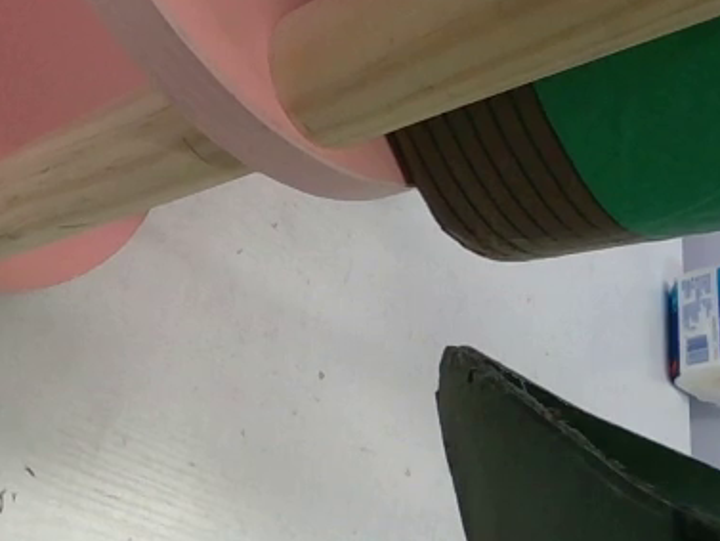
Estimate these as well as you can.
**Of the point at 405,165 and the point at 671,520, is the latter farther from the camera? (yes/no)**
no

**I'd like the distance from the camera to the point at 503,274.**
about 25.9 inches

**What depth would a depth sensor at the camera report for the point at 275,540?**
about 16.2 inches

**Could you figure out which of the point at 614,371 and the point at 608,197 is farther away?**
the point at 614,371

**How far from the camera would you say the point at 696,264 is?**
about 41.0 inches

